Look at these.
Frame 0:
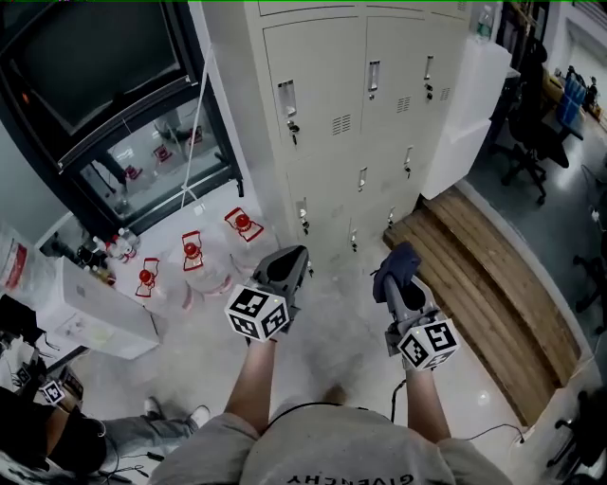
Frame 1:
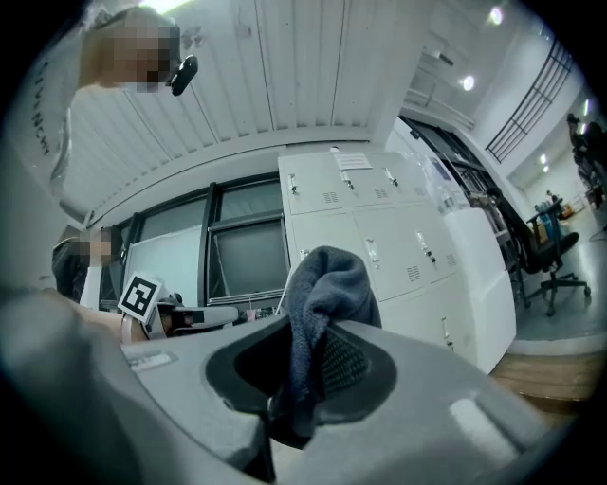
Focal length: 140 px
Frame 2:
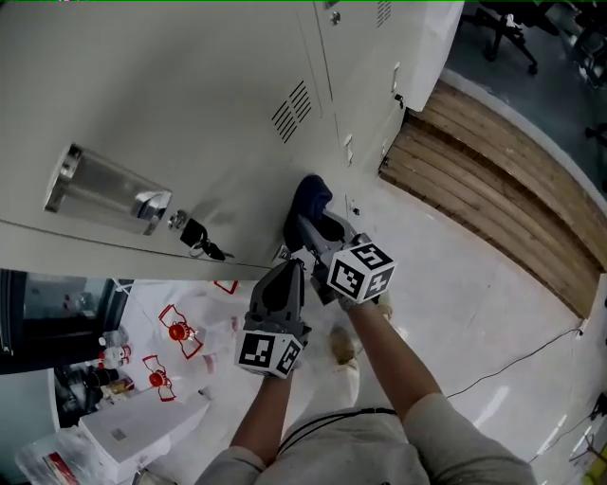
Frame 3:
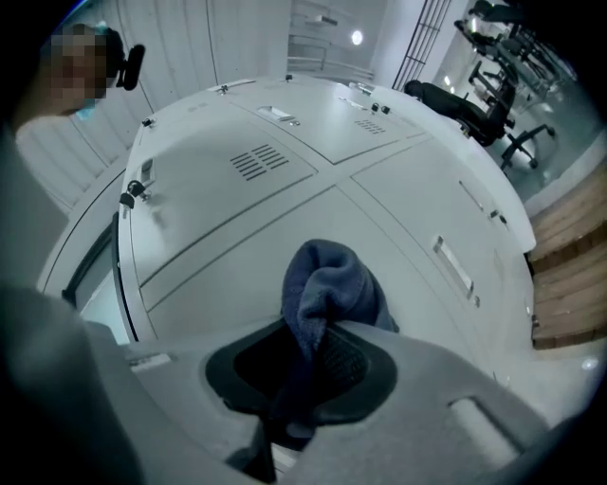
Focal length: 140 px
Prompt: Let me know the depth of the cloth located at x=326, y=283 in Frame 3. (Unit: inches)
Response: The cloth located at x=326, y=283 in Frame 3 sits about 3.8 in away.

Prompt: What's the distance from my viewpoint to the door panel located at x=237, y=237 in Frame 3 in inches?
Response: It's roughly 5.3 in from the lens.

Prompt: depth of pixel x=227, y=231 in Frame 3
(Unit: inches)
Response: Estimated at 5.4 in.

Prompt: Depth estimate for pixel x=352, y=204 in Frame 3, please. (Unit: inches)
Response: 6.5 in from the camera.

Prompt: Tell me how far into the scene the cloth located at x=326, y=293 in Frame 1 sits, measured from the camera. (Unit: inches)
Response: 3.5 in from the camera.

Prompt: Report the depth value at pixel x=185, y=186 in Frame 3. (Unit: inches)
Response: It's 6.1 in away.

